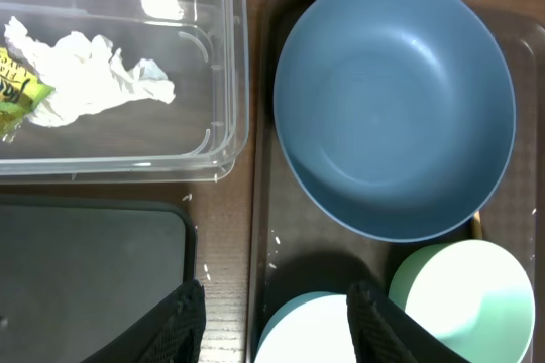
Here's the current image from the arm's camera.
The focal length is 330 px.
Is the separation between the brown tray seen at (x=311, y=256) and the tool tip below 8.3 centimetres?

no

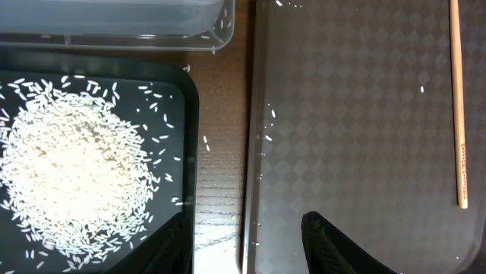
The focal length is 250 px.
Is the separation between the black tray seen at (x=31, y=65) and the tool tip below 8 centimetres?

no

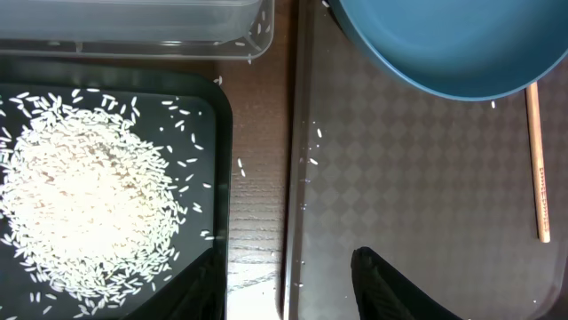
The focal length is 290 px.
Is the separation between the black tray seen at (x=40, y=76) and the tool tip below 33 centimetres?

yes

